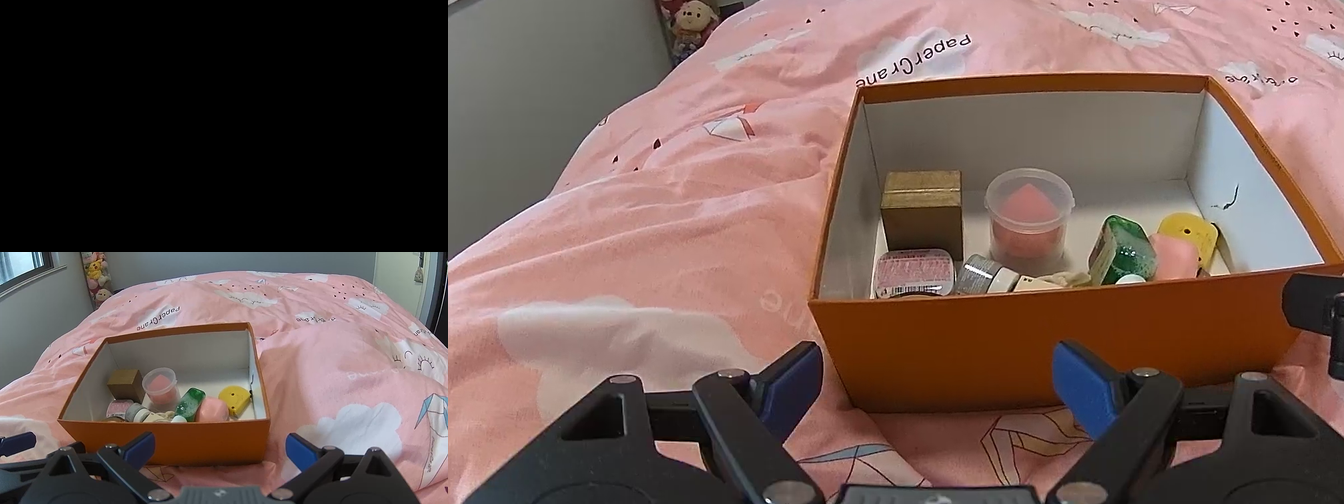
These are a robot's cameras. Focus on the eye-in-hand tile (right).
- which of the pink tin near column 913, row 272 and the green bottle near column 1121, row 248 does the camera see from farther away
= pink tin
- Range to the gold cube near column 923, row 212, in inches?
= 14.3
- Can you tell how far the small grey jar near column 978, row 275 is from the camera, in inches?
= 13.0
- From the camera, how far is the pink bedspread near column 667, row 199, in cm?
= 36.8
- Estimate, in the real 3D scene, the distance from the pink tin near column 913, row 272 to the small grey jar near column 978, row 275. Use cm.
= 5.8
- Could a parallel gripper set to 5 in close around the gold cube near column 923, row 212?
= Yes
